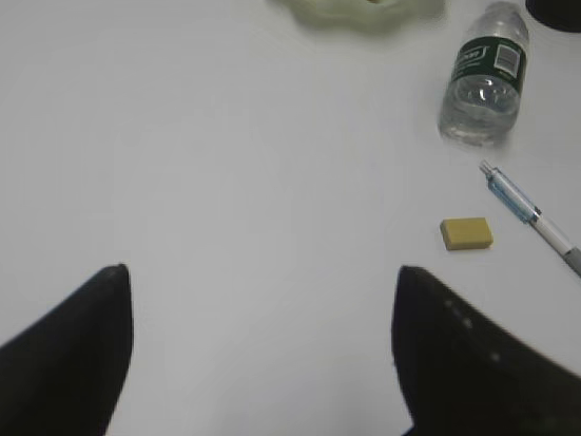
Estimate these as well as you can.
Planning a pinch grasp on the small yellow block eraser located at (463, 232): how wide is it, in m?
around 0.022 m
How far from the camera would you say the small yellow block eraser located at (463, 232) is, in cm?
around 38.7 cm
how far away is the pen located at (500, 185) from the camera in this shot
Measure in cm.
around 41.6 cm
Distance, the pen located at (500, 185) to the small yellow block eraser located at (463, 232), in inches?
around 2.4 in
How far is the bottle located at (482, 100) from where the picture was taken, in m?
around 0.415 m
